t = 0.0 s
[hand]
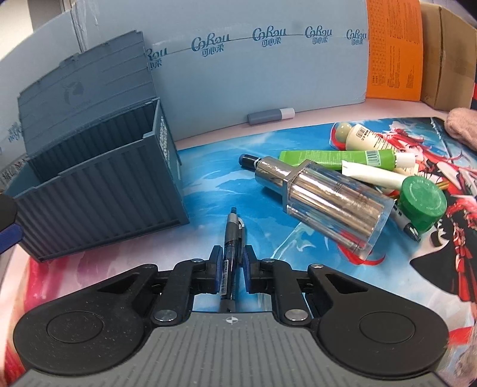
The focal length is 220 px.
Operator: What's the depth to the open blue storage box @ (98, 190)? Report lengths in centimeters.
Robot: 15.8 centimeters
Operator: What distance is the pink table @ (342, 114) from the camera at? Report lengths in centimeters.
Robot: 33.0 centimeters
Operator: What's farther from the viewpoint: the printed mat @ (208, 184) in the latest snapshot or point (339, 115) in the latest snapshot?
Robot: point (339, 115) in the latest snapshot
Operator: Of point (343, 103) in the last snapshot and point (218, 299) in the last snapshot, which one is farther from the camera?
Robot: point (343, 103) in the last snapshot
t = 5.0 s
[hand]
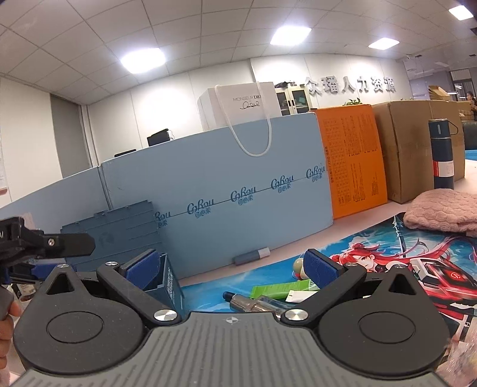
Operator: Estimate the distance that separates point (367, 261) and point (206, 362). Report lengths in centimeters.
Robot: 38.1 centimeters
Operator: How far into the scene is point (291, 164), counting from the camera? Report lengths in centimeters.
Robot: 45.1 centimeters
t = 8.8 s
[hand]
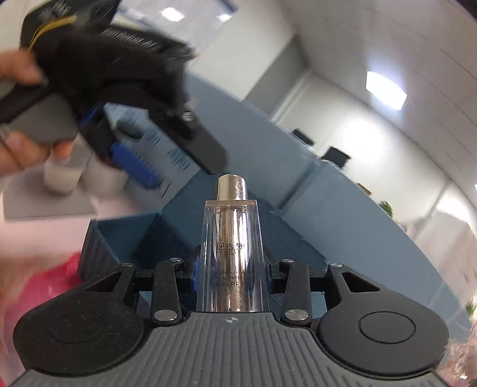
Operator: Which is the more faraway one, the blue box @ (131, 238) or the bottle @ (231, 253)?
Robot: the blue box
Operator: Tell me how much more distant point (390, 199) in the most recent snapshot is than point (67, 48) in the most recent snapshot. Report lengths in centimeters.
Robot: 292.7 centimeters
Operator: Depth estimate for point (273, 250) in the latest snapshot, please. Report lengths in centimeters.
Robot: 24.9 centimeters
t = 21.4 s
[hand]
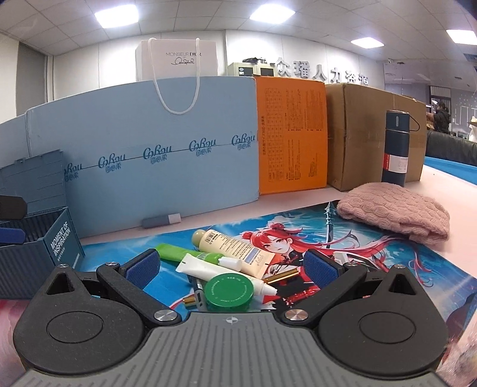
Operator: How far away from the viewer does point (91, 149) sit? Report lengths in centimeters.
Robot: 33.4 centimeters
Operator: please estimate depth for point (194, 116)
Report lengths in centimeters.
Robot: 39.1 centimeters
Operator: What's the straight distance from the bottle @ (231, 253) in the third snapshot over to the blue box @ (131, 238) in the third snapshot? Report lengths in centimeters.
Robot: 19.7 centimeters
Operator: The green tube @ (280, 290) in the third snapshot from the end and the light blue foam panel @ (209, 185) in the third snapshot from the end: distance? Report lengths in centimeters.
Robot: 22.9 centimeters
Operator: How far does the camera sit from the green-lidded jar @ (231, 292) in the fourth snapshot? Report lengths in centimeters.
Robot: 19.8 centimeters
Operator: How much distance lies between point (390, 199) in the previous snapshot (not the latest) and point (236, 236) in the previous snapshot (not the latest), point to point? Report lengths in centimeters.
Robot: 391.1 centimeters
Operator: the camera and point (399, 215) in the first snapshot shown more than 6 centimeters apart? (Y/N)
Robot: Y
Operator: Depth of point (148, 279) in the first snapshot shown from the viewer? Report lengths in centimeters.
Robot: 7.7 centimeters
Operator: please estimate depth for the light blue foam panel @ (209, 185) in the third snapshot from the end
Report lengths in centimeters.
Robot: 42.1 centimeters
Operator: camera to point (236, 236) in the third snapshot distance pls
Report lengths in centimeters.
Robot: 12.4 centimeters
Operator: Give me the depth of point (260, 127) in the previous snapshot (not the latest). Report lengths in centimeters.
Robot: 31.6 centimeters
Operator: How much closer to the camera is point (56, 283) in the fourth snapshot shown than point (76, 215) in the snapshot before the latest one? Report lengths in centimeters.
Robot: 22.0 centimeters
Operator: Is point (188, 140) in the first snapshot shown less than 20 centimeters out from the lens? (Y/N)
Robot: N
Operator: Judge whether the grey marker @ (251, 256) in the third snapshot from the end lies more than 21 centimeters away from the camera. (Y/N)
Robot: Y
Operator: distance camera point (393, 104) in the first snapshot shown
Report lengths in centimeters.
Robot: 35.4 centimeters
